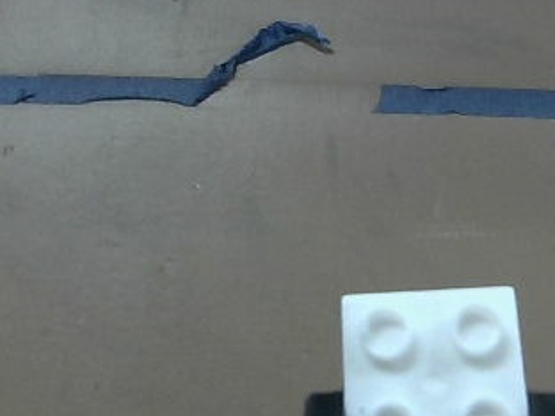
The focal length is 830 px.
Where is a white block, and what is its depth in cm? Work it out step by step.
Position in the image: (434, 395)
Edges: (344, 389), (523, 378)
Apparent size = √((523 − 344)² + (389 − 378)²) = 179 px
Real size ≈ 3.2 cm
Distance from the camera = focal length × real size / apparent size = 830 × 3.2 / 179 = 14.8 cm
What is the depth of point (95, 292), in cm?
24.3
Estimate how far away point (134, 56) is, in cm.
27.0
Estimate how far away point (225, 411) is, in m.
0.233
